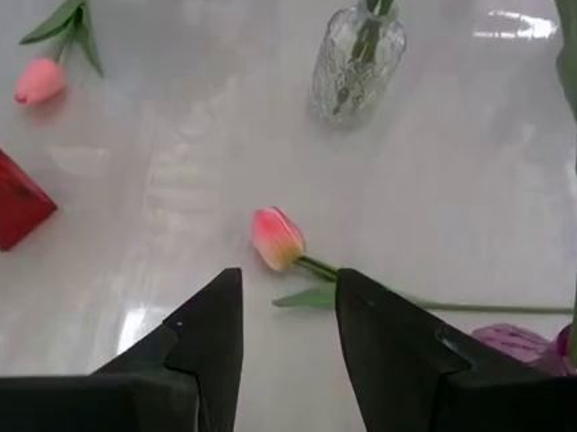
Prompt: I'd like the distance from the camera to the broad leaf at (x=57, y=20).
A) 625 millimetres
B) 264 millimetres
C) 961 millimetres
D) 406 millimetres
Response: D) 406 millimetres

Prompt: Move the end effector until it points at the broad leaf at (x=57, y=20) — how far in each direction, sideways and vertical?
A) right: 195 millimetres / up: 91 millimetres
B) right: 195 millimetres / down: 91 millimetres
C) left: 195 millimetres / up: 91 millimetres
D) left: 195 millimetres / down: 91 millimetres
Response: C) left: 195 millimetres / up: 91 millimetres

